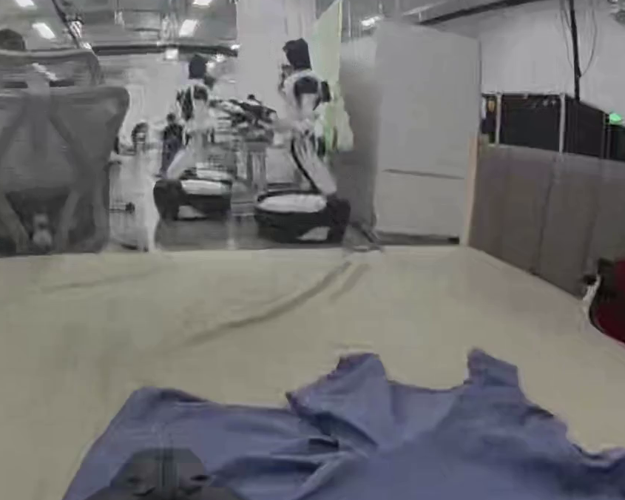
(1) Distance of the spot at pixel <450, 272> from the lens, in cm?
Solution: The spot at pixel <450, 272> sits about 112.7 centimeters away.
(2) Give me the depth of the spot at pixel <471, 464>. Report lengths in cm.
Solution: I'd estimate 40.7 centimeters.
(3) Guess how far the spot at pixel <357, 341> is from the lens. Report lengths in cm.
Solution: Around 68.4 centimeters.
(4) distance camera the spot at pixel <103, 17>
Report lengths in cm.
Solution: It's 644.3 centimeters away.
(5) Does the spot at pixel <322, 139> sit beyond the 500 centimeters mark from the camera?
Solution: No
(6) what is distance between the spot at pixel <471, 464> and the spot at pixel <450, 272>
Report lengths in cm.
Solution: Roughly 76.2 centimeters in a straight line.
